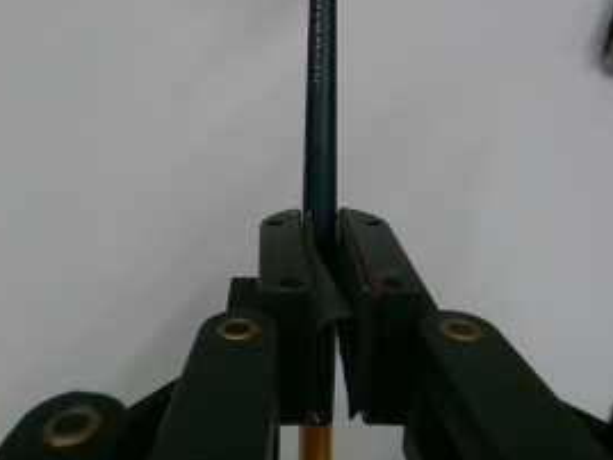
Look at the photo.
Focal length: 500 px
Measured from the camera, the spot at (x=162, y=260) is 17 centimetres away.
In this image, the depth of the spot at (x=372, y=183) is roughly 18 centimetres.
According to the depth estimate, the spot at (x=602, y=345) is 16 centimetres from the camera.
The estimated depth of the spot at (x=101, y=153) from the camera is 19 centimetres.
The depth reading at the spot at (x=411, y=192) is 18 centimetres.
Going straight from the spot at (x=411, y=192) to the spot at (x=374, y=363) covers 12 centimetres.
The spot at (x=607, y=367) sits 15 centimetres from the camera.
